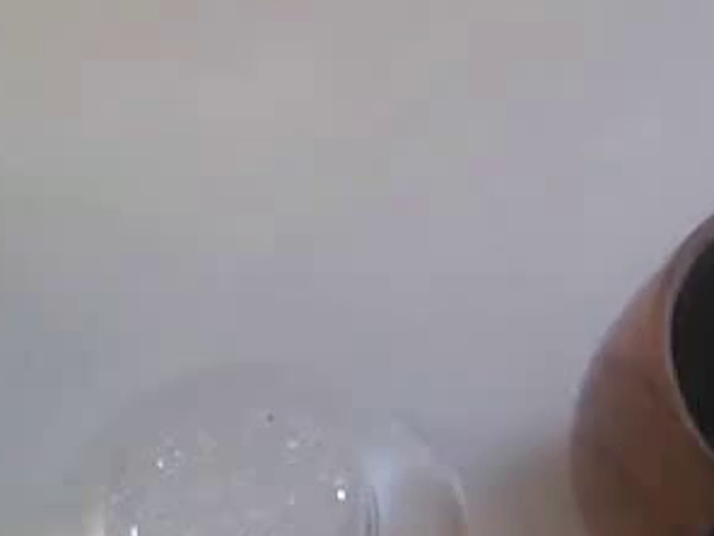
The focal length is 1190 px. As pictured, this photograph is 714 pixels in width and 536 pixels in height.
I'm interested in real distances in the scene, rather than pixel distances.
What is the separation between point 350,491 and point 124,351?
61 millimetres

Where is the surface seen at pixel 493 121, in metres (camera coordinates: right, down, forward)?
(0.034, -0.036, 0.297)

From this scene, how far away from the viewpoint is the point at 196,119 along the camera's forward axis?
0.298 metres

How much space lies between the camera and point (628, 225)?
28.1cm

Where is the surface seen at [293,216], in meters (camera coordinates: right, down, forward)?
(-0.015, -0.012, 0.283)

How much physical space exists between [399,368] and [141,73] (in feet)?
0.348

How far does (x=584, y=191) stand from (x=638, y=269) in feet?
0.077

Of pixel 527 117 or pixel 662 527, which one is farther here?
pixel 527 117

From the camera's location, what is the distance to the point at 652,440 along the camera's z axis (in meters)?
0.191

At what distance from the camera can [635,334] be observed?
0.200 metres

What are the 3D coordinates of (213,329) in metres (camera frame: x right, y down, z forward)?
(-0.033, 0.014, 0.268)

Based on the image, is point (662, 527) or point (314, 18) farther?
point (314, 18)

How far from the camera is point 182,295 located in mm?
272

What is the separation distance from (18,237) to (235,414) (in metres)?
0.071

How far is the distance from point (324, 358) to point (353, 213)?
3.9 cm

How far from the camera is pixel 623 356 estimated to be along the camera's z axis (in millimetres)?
205

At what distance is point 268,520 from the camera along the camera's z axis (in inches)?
9.63

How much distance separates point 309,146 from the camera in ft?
0.964

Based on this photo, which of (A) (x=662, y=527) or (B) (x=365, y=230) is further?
(B) (x=365, y=230)

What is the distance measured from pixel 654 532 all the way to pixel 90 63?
0.187 meters

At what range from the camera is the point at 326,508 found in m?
0.246
